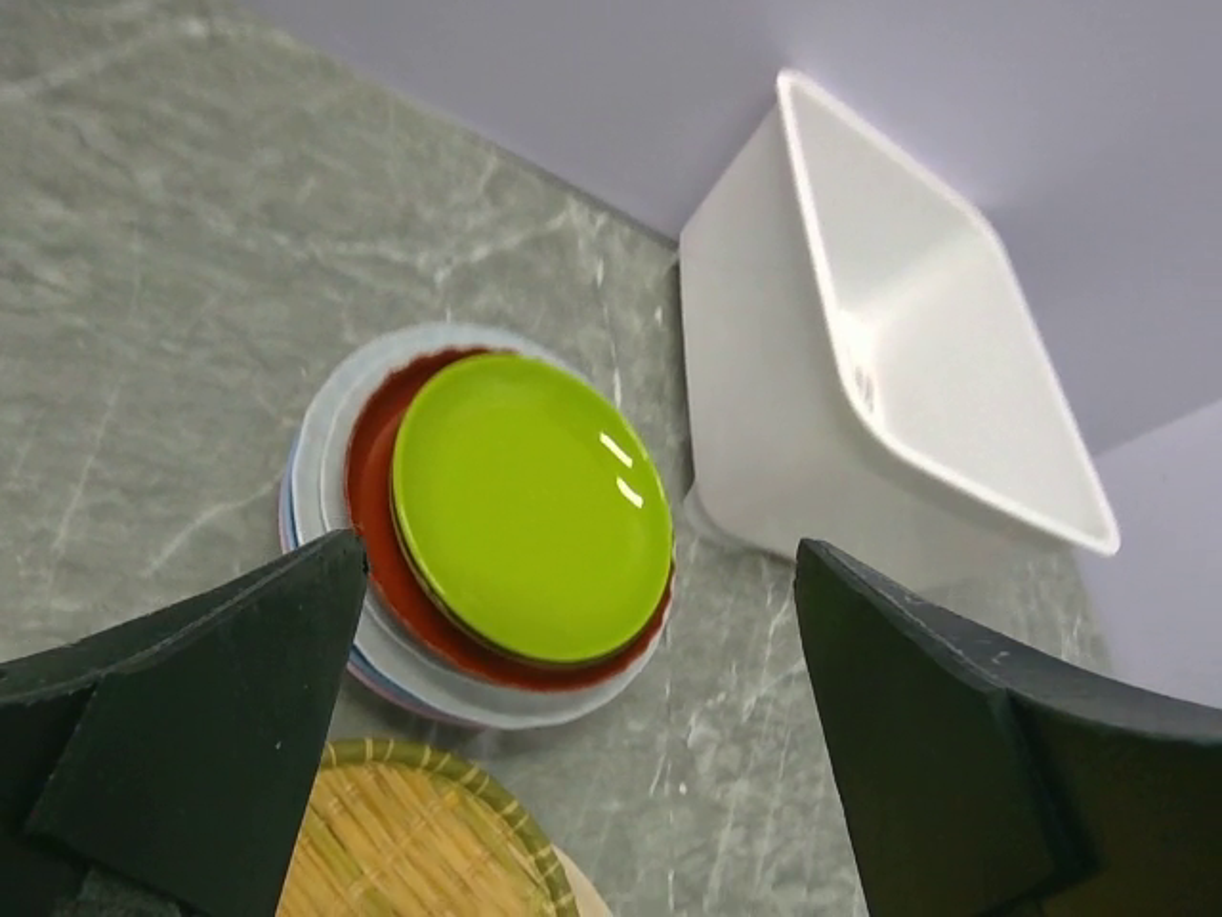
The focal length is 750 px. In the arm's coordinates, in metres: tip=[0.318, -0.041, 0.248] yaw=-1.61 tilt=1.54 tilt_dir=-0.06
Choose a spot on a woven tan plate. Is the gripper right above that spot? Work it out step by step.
Woven tan plate: pixel (409, 831)
Where the gripper would land: (277, 789)
Gap right in the picture ≈ 0.044 m
Gap up in the picture ≈ -0.016 m
Picture right, in the arm's axes = (cos(yaw), sin(yaw)) = (cos(-1.61), sin(-1.61)) = (-0.039, -0.999)
Picture up, in the arm's axes = (-sin(yaw), cos(yaw)) = (0.999, -0.039)
Move = gap right · picture right + gap up · picture up = 0.044 · (-0.039, -0.999) + (-0.016) · (0.999, -0.039) = (-0.018, -0.043) m
Goal = tip + move = (0.318, -0.041) + (-0.018, -0.043) = (0.300, -0.084) m
Length of the move = √((-0.018)² + (-0.043)²) = 0.047 m
Lined up (within 0.02 m)? 0.047 ≥ 0.02, so no
